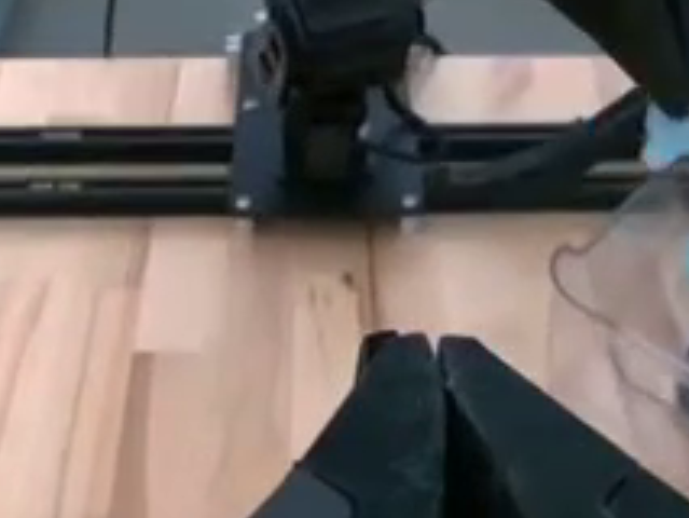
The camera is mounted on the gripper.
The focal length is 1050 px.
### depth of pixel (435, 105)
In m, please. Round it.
0.78 meters from the camera.

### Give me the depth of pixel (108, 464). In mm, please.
Depth: 558 millimeters.

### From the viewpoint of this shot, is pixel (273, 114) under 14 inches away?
no

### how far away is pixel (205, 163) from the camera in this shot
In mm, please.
It's about 724 millimeters away.

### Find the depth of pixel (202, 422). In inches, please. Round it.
Approximately 23 inches.

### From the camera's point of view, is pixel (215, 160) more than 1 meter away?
no

